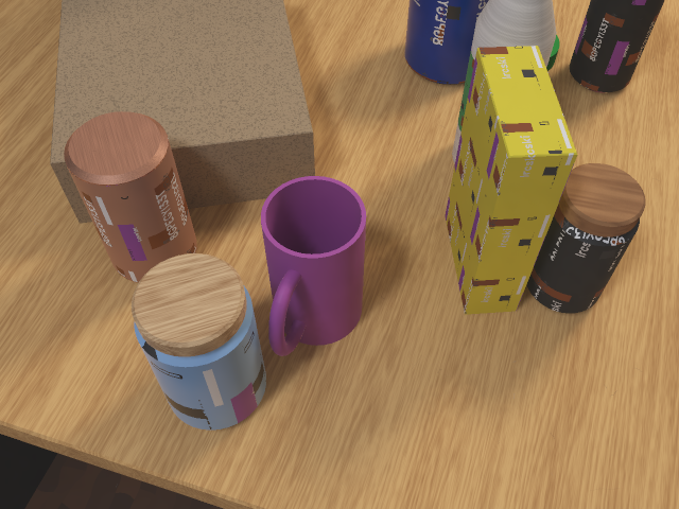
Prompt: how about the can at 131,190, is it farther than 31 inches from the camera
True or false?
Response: False.

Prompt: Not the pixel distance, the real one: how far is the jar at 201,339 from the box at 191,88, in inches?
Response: That's roughly 10.3 inches.

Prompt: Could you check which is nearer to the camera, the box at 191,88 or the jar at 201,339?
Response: The closer one is the jar.

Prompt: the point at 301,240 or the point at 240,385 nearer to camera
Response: The point at 240,385 is closer to the camera.

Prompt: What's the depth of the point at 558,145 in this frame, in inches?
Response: Estimated at 15.5 inches.

